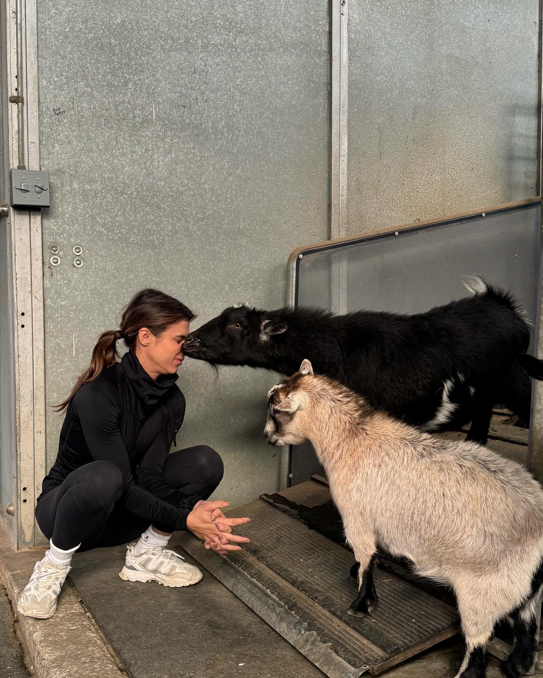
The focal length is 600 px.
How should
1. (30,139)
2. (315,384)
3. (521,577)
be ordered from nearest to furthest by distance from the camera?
(521,577)
(315,384)
(30,139)

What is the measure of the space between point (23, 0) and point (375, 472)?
115 inches

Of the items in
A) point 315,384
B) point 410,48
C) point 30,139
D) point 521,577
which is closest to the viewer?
point 521,577

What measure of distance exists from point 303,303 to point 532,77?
2.77 m

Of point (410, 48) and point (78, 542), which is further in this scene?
point (410, 48)

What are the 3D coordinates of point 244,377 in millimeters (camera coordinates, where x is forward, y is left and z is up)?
(3926, 175, -254)

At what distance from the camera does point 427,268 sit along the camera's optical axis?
390cm

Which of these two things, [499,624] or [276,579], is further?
[276,579]

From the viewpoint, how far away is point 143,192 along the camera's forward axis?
3523mm

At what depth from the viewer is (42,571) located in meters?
2.65

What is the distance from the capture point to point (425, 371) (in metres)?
3.35

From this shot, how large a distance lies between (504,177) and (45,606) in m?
4.31

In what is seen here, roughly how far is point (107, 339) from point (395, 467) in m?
1.38

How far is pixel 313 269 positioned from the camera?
3.88 meters

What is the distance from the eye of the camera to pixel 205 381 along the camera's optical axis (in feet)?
12.5

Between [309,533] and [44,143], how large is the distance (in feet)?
8.27

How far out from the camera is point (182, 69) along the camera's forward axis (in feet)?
11.7

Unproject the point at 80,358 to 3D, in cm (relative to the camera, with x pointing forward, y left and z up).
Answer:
(343, 108, -11)

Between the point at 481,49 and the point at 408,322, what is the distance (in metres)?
2.48

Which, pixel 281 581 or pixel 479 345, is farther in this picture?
pixel 479 345

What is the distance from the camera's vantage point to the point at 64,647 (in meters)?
2.33

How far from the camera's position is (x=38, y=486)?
335 cm

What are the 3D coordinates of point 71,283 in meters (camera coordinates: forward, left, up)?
(3.37, 1.12, 0.31)
